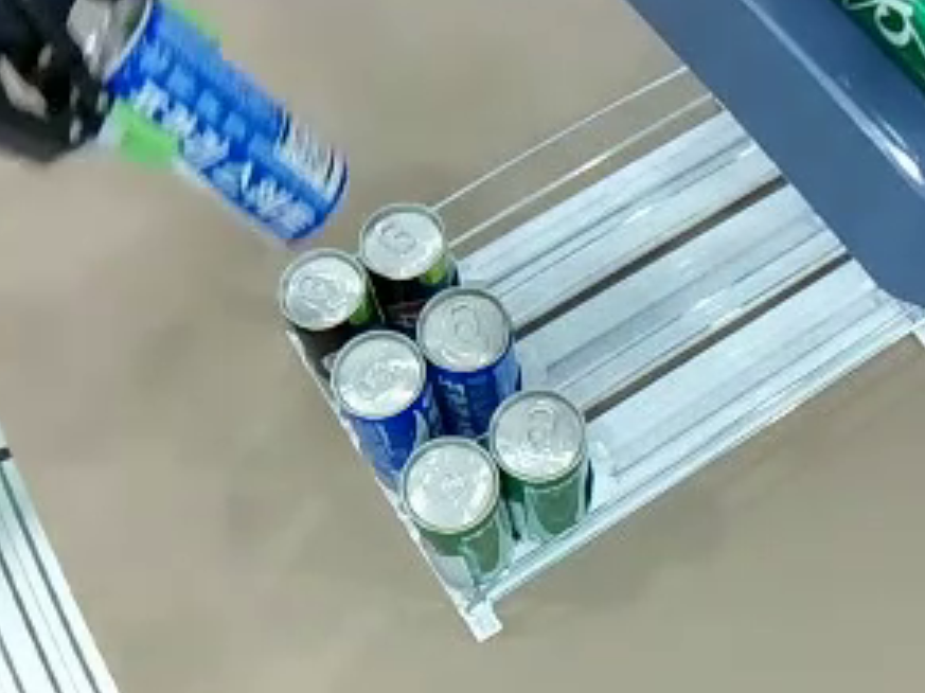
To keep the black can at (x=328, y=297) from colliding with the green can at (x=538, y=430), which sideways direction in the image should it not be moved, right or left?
right
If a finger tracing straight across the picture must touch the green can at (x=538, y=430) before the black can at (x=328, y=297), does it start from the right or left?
right
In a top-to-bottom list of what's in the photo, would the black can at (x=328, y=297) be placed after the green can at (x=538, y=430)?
no
